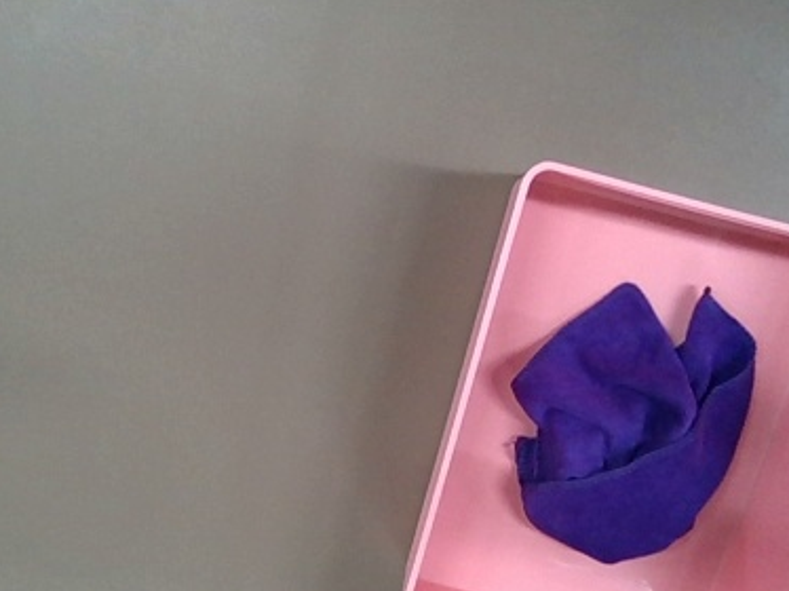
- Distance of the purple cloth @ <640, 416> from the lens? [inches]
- roughly 21 in
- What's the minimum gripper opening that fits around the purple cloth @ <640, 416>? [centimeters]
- roughly 14 cm
